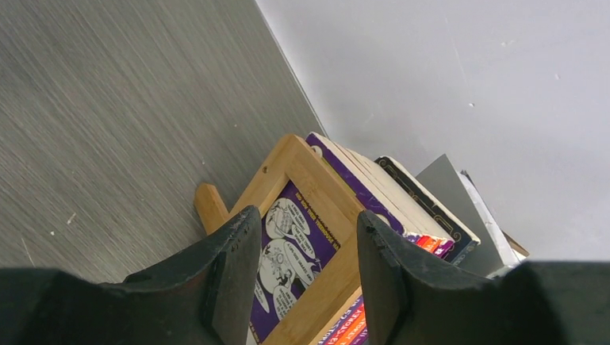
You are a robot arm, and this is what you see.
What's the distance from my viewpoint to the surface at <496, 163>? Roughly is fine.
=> 51 centimeters
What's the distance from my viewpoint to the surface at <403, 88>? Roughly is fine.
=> 51 centimeters
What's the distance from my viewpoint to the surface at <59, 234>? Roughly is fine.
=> 29 centimeters
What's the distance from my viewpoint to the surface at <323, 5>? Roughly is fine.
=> 49 centimeters
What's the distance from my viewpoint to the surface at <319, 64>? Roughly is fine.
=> 55 centimeters
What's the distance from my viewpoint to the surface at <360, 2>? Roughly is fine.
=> 46 centimeters
